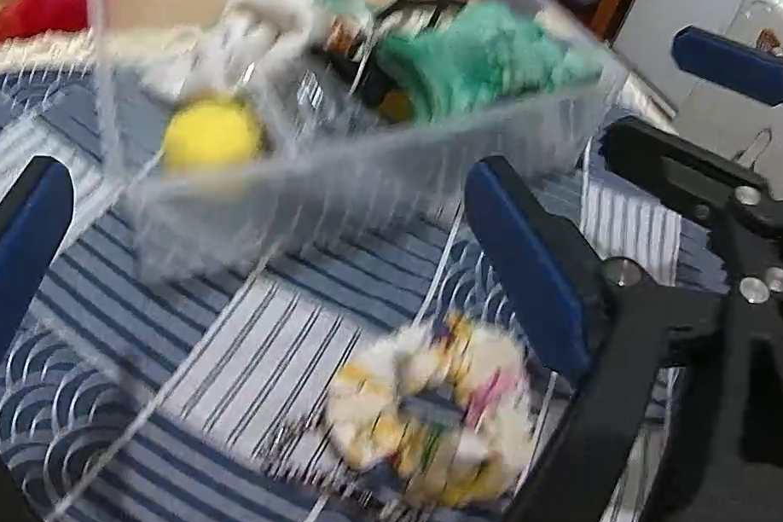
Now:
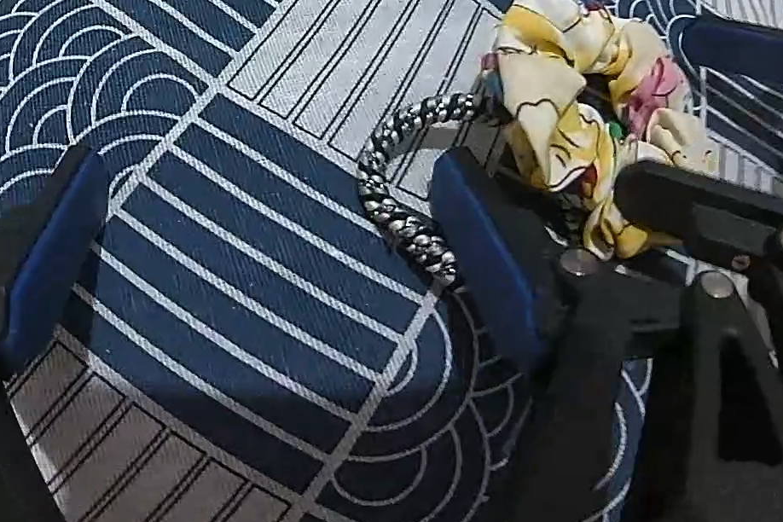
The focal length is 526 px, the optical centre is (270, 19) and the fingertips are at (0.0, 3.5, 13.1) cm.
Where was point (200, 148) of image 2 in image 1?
[141, 448]
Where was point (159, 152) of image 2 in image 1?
[114, 449]
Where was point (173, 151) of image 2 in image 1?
[124, 449]
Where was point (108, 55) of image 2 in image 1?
[75, 383]
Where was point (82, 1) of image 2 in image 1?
[51, 335]
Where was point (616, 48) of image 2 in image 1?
[450, 368]
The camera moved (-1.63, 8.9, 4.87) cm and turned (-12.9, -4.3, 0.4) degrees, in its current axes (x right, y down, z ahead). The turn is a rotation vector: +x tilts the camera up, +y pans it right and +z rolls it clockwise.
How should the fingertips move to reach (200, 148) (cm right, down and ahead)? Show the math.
In image 1: (141, 448)
Lens distortion: too large to triangulate
Estimated depth ≈ 12.3 cm
Right of the camera = (x - centre x) * depth / focal length = (200 - 270) * 12.3 / 526 = -1.6 cm
Down from the camera = (y - centre y) * depth / focal length = (148 - 19) * 12.3 / 526 = 3.0 cm
Offset = (right, down, depth) - fingertips = (-1.6, 3.0, 12.3) - (0.0, 3.5, 13.1) = (-1.6, -0.5, -0.8) cm
Between the fingers? yes
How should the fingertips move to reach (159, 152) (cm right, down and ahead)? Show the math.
In image 1: (114, 449)
Lens distortion: too large to triangulate
Estimated depth ≈ 12.2 cm
Right of the camera ≈ -2.7 cm
Down from the camera ≈ 3.2 cm
Offset = (right, down, depth) - fingertips = (-2.7, 3.2, 12.2) - (0.0, 3.5, 13.1) = (-2.7, -0.3, -0.9) cm
Between the fingers? maybe
